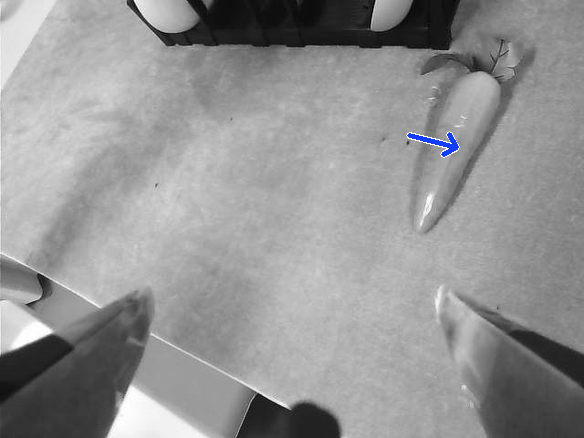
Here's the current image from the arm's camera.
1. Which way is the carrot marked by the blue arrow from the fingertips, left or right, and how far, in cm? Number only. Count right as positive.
13
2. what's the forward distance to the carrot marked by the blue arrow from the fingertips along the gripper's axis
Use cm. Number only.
22
